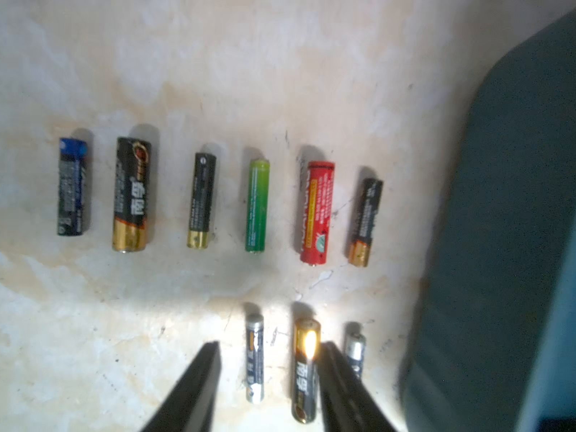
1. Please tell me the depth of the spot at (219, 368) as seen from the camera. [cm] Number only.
12.7
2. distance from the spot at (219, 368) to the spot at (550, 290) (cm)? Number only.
13.9
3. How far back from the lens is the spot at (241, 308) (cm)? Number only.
12.9
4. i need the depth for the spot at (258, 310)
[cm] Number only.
13.0
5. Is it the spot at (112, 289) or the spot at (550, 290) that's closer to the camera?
spot at (550, 290)
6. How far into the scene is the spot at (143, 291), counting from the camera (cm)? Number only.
12.0
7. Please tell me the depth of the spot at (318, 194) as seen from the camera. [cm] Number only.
11.6
